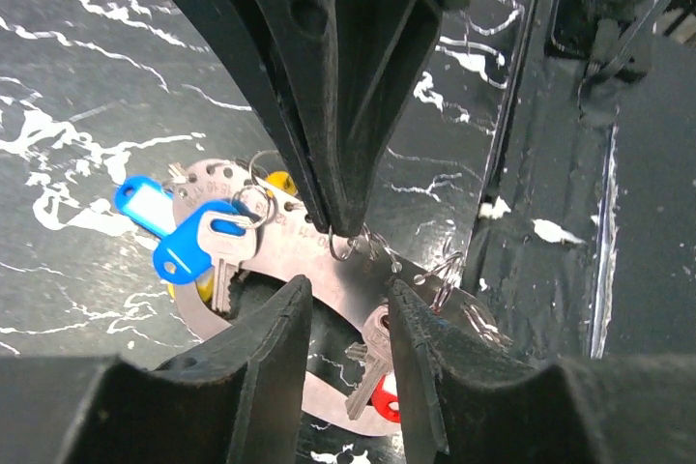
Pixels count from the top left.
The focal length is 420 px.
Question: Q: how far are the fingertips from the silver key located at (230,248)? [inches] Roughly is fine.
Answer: 2 in.

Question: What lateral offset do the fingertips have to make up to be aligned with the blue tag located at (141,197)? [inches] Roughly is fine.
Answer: 4 in left.

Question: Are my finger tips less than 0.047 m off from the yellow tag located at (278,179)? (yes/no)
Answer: No.

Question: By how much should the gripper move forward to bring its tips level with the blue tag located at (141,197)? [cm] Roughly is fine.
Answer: 6 cm.

